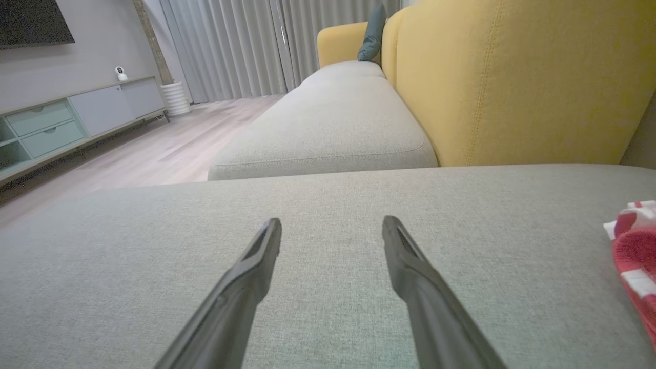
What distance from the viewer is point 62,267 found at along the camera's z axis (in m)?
0.265

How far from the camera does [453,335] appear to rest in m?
0.060

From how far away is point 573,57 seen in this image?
350 mm

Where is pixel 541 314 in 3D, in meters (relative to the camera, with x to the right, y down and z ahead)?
(0.139, 0.072, 0.160)

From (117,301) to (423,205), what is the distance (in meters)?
0.303

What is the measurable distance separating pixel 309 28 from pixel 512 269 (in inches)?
145.91

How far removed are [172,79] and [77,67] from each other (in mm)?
1055

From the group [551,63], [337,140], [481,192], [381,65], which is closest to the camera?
[481,192]

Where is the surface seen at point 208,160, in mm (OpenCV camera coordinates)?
(-777, -292, 1628)

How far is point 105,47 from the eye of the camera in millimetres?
2358

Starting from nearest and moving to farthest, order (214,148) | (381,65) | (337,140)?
(337,140)
(214,148)
(381,65)

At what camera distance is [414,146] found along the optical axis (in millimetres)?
553

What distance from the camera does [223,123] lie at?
8.022 ft

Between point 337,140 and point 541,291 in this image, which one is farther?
point 337,140

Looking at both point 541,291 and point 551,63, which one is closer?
point 541,291

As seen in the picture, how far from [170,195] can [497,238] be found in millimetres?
437

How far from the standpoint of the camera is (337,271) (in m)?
0.207

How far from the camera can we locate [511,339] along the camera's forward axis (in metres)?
0.150

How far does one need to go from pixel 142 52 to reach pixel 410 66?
3.302 metres

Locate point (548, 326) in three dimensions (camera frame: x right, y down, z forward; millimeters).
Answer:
(139, 76, 153)

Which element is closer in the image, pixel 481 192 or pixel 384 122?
pixel 481 192

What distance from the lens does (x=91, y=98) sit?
1974 mm

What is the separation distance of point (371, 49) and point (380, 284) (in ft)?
7.563
